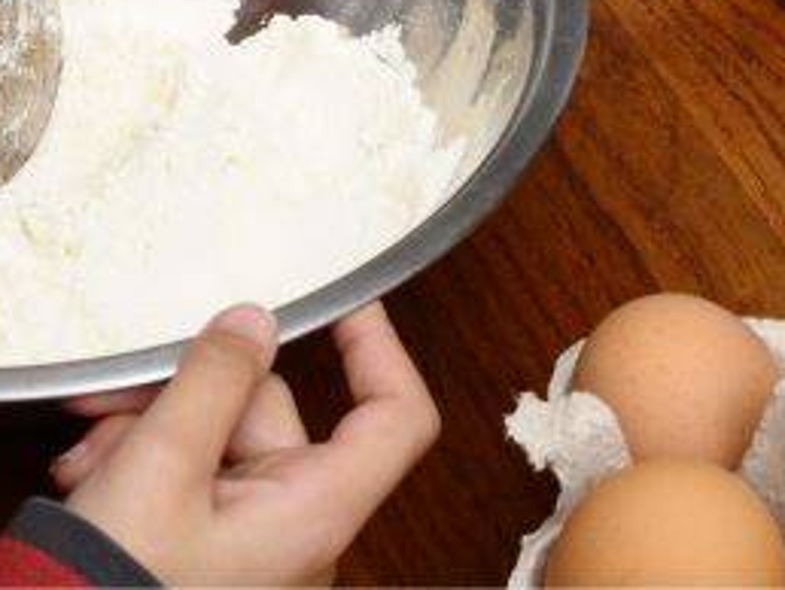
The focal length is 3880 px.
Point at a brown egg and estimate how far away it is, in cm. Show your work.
Pixel: (680, 378)
Edge pixels: (588, 339), (762, 418)
Apparent size = sqrt((762 - 588)^2 + (418 - 339)^2) = 191 px
Physical size ≈ 4.3 cm
Depth = focal length * physical size / apparent size = 3880 * 4.3 / 191 = 87.4 cm
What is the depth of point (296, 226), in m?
0.987
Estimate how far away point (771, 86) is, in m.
1.045
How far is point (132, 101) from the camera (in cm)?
104.0
